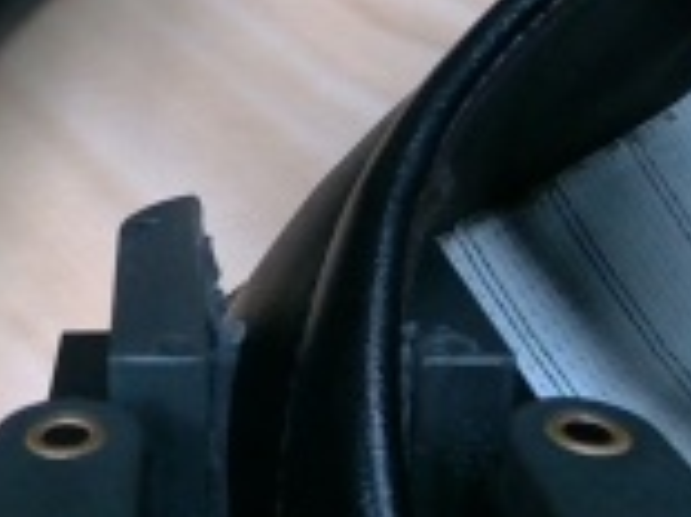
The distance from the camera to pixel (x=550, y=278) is 21.6 cm.
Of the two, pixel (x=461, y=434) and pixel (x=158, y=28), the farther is pixel (x=158, y=28).
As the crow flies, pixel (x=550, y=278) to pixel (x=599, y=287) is 1.0 cm.
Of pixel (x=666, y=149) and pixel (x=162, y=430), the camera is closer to pixel (x=162, y=430).
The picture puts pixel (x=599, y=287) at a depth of 21.6 cm.
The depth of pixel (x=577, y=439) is 7.6 cm.
